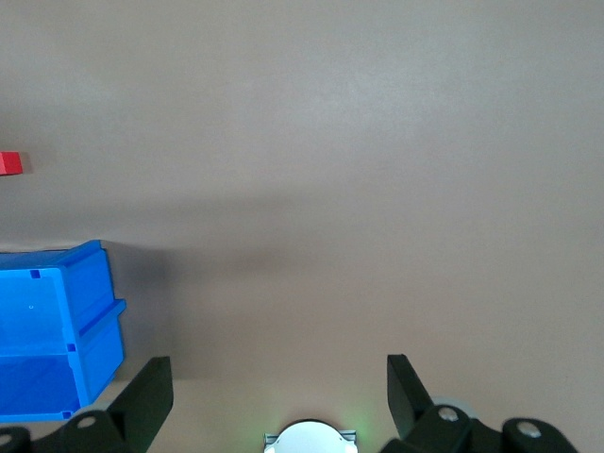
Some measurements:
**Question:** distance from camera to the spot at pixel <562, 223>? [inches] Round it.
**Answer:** 24 in.

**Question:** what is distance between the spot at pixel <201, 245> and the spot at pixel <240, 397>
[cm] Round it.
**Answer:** 32 cm.

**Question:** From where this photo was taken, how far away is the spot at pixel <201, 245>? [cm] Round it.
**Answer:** 65 cm.

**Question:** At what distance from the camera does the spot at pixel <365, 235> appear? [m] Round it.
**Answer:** 0.64 m.

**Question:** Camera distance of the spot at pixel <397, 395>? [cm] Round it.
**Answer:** 13 cm.

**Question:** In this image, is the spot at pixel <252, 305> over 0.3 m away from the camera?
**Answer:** Yes.

